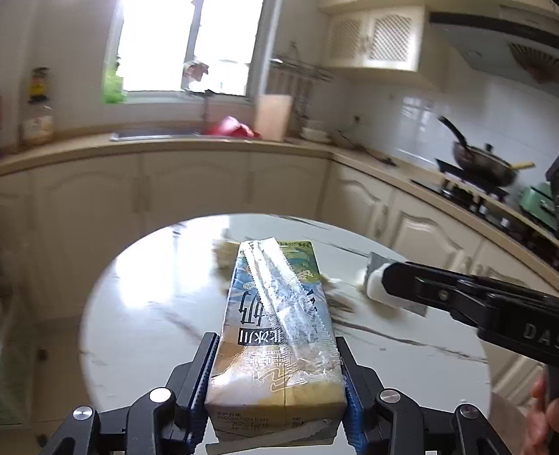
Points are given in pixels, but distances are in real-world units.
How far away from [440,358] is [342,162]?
1132 mm

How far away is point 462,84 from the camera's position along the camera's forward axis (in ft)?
4.114

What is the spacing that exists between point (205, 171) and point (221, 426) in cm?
113.5

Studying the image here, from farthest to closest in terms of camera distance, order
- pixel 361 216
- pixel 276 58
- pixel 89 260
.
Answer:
1. pixel 276 58
2. pixel 361 216
3. pixel 89 260

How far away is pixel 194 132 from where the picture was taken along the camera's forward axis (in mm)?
1527

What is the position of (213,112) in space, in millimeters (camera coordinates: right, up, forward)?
(-388, 701, 1596)

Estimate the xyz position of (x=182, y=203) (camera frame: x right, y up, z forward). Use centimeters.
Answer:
(-39.8, 10.5, 113.8)

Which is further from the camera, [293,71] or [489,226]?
[293,71]

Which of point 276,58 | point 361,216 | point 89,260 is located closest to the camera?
point 89,260

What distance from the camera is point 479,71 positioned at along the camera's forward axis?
1.137 meters

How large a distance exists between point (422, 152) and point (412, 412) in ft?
5.999

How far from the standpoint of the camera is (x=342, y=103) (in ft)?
6.705

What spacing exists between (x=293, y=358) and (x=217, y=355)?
0.085ft

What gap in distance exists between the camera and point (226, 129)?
141.7 centimetres

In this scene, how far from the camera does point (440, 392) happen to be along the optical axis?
1.076ft

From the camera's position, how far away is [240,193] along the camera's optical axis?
4.130ft

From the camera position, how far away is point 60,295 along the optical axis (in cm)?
97.3

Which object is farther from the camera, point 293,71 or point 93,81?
point 293,71

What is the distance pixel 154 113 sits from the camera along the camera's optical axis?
1428mm

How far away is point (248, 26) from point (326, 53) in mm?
583

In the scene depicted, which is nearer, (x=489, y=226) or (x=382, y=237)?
(x=489, y=226)

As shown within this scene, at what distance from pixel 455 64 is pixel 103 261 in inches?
83.64

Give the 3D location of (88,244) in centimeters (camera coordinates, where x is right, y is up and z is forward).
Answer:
(-77.7, -4.1, 97.9)
